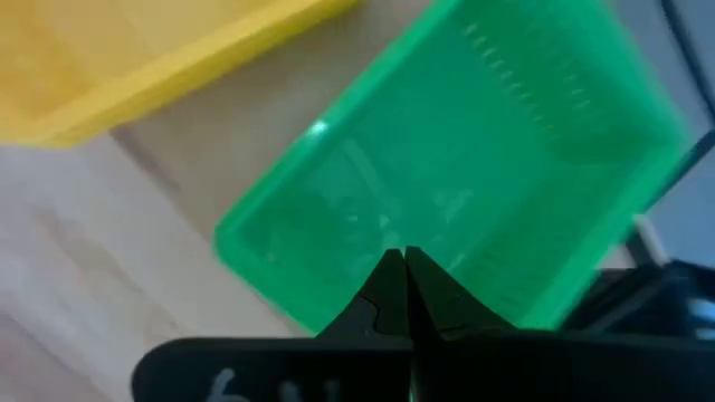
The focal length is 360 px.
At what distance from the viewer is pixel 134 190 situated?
196 millimetres

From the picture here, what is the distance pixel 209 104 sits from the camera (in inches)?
7.91

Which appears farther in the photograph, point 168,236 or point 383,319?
point 168,236

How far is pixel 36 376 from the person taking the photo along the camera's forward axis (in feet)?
0.630

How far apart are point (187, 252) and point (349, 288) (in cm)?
9.5

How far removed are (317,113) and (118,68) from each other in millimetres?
105

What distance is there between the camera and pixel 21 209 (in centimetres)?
18.3

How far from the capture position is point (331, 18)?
8.36 inches

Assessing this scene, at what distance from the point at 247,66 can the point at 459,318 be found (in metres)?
0.190

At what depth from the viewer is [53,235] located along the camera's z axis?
0.615 ft

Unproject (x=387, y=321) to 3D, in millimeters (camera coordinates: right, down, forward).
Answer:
(4, 21, 63)

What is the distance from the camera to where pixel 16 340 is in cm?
18.8

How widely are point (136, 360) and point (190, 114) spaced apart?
0.469 ft

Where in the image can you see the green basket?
[469, 168]

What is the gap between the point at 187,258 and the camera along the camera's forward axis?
0.678 feet

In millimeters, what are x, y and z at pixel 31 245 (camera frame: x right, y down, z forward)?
(-171, 22, 185)

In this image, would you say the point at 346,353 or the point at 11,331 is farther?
the point at 11,331
